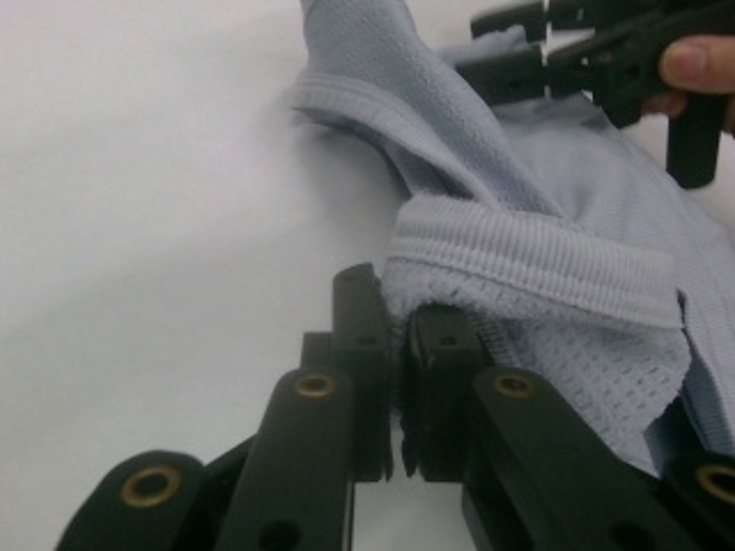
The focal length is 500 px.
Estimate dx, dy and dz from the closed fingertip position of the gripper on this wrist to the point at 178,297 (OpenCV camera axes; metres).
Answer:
(-0.073, 0.001, 0.067)

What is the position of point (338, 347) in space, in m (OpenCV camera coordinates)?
(-0.005, 0.012, 0.080)

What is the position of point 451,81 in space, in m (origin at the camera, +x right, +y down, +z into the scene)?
(0.029, -0.068, 0.177)

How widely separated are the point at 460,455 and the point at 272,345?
117 mm

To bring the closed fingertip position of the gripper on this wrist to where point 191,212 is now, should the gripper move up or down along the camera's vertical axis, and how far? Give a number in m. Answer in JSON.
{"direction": "up", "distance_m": 0.033}

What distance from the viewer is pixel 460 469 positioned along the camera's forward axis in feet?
0.266

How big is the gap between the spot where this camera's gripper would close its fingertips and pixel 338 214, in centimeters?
11.8

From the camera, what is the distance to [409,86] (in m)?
0.177

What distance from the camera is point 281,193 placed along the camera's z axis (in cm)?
22.0

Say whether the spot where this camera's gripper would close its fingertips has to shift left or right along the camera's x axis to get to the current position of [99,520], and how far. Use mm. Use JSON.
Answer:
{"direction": "left", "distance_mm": 31}

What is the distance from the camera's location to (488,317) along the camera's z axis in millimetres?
99

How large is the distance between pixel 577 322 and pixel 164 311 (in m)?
0.138

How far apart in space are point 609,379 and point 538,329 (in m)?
0.016

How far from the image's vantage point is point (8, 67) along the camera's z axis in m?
0.201

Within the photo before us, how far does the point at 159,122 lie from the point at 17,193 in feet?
0.215

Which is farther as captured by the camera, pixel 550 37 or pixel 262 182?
pixel 550 37

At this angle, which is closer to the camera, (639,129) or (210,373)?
(210,373)

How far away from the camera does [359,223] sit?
0.227m

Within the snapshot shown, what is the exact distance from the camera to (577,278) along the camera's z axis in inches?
3.74

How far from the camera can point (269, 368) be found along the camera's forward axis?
18.1 cm

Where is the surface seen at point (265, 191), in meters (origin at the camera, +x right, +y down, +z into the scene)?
(-0.045, -0.037, 0.217)

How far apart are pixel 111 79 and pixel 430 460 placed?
8.64 inches

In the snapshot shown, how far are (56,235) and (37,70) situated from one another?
0.084m

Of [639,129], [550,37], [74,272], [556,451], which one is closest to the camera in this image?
[556,451]

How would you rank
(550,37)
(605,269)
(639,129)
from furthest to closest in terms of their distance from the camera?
(639,129) > (550,37) > (605,269)

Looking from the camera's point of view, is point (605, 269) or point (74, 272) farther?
point (74, 272)

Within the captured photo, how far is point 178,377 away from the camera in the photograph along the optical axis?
6.62 inches
